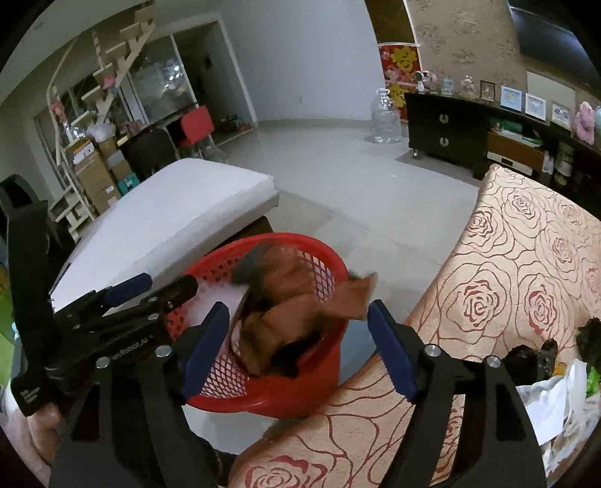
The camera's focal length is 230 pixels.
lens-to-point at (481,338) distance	0.17 m
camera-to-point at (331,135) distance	1.98 m
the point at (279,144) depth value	2.18 m
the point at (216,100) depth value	3.73 m
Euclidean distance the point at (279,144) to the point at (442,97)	1.65 m
